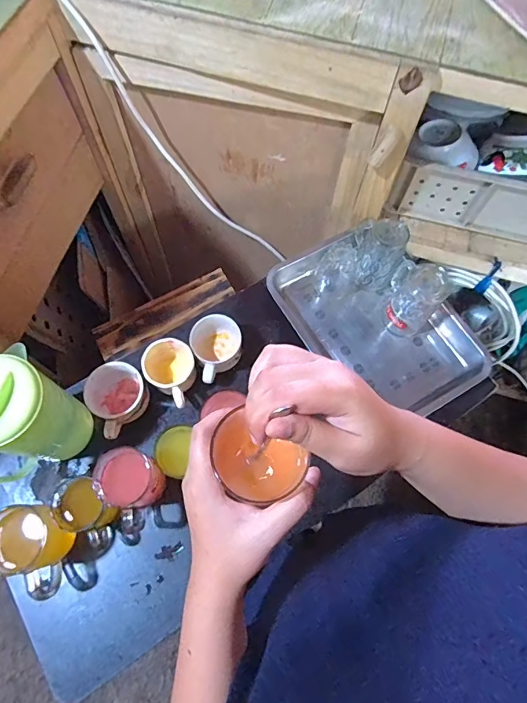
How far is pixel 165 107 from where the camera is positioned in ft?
2.470

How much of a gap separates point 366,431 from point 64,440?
0.487m

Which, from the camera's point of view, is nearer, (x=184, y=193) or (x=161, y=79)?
(x=161, y=79)

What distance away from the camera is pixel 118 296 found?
0.961m

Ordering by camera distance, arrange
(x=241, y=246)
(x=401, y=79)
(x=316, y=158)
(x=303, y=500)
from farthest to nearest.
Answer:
1. (x=241, y=246)
2. (x=316, y=158)
3. (x=401, y=79)
4. (x=303, y=500)

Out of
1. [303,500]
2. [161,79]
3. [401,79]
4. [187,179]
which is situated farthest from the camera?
[187,179]

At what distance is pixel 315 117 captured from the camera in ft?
2.266

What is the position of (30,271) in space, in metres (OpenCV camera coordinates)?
(-0.419, -0.144, 0.752)

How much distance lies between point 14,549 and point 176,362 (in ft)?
1.087

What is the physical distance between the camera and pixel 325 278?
2.389ft

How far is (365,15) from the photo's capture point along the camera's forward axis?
0.587 m

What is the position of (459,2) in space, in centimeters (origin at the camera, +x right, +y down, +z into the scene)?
(28.2, -50.1, 60.1)

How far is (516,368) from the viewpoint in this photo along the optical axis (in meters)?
1.247

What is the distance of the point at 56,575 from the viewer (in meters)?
0.570

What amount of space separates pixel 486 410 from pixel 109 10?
151.1cm

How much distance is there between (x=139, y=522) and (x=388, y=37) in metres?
0.763

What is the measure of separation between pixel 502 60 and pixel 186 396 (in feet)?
2.117

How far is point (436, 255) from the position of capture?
868 mm

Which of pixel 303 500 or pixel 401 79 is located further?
pixel 401 79

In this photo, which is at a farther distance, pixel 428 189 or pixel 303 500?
pixel 428 189

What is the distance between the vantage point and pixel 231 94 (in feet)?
2.264

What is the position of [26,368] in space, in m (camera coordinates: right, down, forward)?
(-0.279, 0.020, 0.492)

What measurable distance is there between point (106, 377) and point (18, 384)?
0.202m
